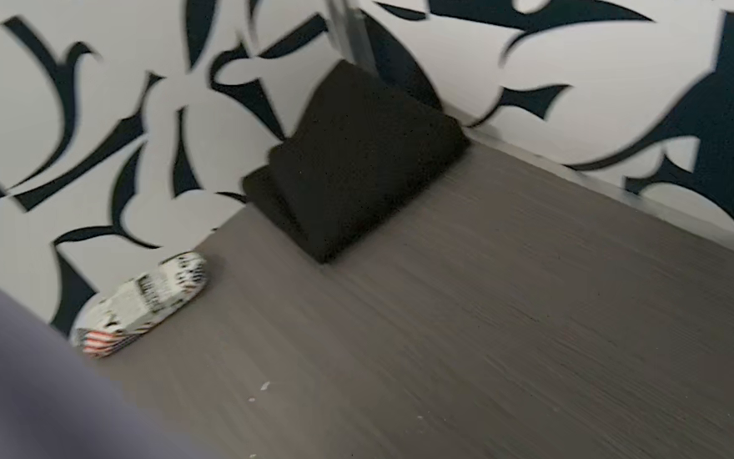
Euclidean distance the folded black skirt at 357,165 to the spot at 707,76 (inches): 14
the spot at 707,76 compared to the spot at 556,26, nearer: spot at 707,76
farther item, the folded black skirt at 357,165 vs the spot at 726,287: folded black skirt at 357,165
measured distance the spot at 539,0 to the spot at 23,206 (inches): 23
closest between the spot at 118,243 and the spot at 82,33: spot at 82,33
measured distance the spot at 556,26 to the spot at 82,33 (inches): 20
